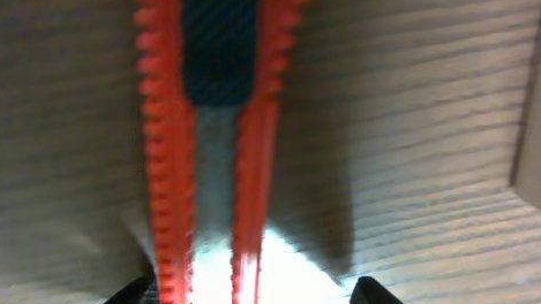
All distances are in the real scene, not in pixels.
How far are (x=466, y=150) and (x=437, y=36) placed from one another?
0.03 m

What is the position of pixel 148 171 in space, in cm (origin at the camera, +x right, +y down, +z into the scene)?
(-2.7, 0.4, 8.2)

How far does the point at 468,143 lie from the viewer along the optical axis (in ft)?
0.31

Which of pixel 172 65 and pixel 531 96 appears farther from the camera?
pixel 531 96

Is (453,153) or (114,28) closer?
(114,28)

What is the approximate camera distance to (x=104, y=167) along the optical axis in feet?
0.26

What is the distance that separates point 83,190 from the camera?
3.19 inches

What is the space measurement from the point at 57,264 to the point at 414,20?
9.8cm

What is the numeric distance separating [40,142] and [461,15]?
93mm

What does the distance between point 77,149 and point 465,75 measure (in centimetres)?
8.7

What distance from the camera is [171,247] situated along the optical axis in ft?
0.27

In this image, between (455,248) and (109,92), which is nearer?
(109,92)

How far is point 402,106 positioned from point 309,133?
0.072ft

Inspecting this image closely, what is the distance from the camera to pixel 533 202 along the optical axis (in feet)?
0.31

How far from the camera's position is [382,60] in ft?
0.27

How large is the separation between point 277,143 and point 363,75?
0.02 metres

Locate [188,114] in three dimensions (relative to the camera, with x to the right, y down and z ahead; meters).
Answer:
(-0.016, -0.007, 0.071)

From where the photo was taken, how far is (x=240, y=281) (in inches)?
3.57

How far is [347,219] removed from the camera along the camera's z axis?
9.6 cm

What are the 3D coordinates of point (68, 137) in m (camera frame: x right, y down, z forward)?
(-0.043, -0.003, 0.076)

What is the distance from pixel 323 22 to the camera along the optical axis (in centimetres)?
7.7
